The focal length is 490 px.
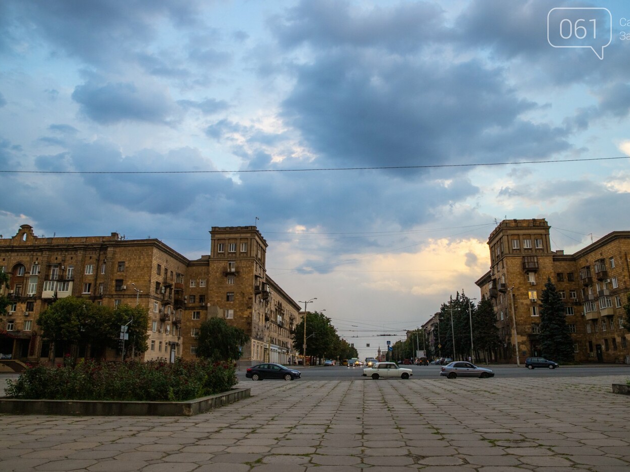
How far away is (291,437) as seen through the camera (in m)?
8.87

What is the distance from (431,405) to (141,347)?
4754 cm

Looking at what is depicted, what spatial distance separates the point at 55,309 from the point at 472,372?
142ft

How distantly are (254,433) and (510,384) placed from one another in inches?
806

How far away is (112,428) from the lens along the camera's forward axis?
1000 cm

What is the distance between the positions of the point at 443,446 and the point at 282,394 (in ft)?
44.9

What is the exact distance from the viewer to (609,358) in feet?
204

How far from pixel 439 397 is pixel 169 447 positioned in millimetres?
12764

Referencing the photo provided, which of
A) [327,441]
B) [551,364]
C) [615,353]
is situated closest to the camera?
[327,441]

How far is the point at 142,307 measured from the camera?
56675mm

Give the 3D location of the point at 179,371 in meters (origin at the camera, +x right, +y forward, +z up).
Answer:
(-3.89, 14.07, -3.90)

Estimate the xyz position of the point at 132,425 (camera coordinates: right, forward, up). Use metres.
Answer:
(-3.83, 10.35, -4.01)

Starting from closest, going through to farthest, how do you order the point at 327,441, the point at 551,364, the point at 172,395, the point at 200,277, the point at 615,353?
the point at 327,441, the point at 172,395, the point at 551,364, the point at 615,353, the point at 200,277

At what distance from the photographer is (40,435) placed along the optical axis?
9.09 metres

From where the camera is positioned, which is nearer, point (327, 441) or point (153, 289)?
point (327, 441)

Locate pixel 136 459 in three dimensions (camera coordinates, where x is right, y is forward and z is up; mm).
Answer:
(-2500, 6901, -3149)

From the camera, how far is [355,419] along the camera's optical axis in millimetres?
11569

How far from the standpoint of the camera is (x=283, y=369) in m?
36.1

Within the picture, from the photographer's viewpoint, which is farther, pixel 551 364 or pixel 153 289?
pixel 153 289

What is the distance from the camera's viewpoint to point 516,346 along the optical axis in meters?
69.5

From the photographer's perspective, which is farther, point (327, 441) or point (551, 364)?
point (551, 364)

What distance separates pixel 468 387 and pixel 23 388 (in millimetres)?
19263

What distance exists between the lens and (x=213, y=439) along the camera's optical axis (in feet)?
28.2
